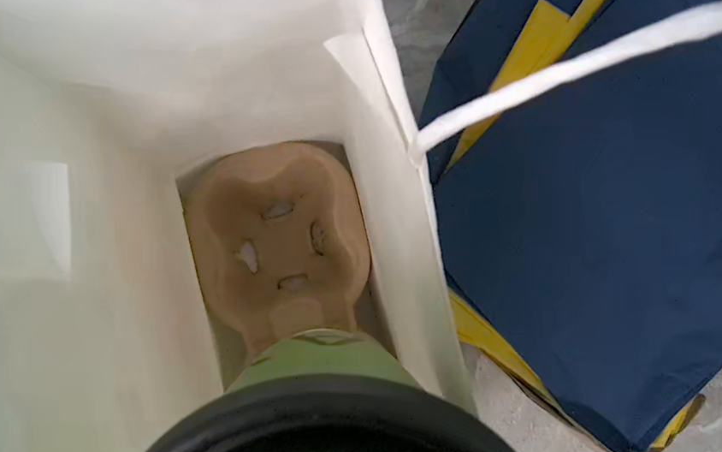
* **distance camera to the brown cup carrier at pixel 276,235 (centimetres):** 37.7
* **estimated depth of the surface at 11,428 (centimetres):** 14.2
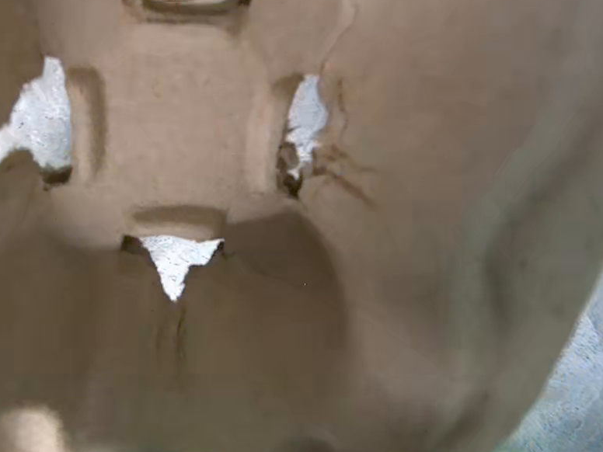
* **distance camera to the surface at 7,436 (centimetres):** 7.8
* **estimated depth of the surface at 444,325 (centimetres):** 8.1
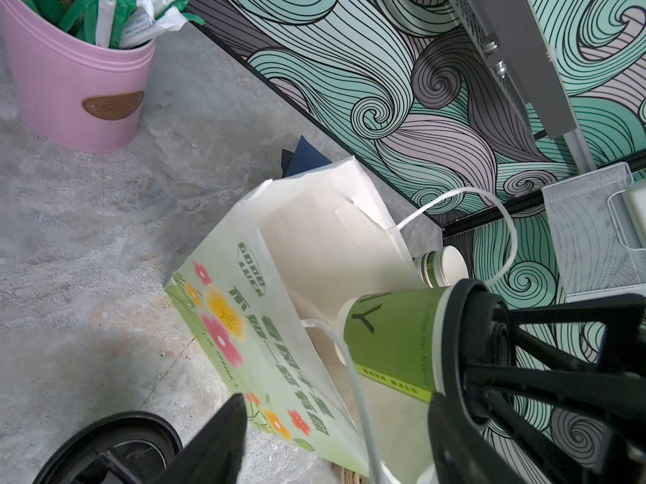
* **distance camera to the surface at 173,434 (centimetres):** 22.4
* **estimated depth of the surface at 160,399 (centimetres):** 31.4
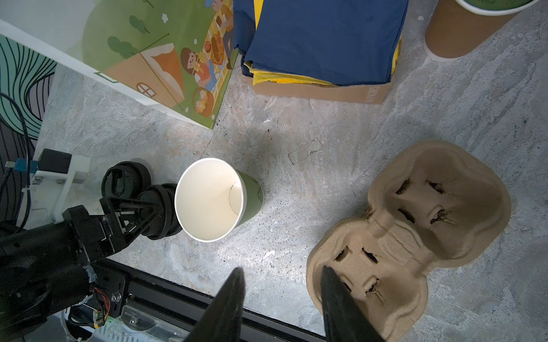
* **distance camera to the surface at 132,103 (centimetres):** 40.8
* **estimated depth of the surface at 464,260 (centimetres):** 18.2
